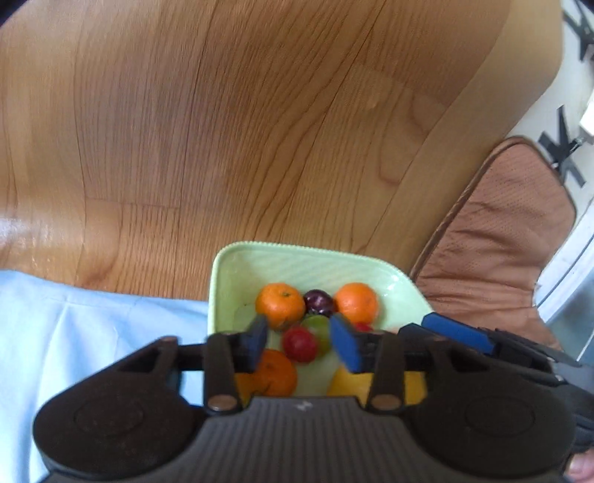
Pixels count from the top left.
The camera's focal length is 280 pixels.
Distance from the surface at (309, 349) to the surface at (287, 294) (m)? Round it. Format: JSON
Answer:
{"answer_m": 0.05}
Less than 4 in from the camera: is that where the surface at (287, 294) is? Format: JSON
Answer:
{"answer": false}
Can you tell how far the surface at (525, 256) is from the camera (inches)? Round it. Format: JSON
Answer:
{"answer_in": 13}
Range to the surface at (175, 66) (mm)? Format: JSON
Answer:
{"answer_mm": 123}
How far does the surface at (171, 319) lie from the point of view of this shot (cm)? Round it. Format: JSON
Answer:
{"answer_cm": 18}
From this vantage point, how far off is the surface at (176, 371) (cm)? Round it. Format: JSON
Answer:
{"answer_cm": 8}
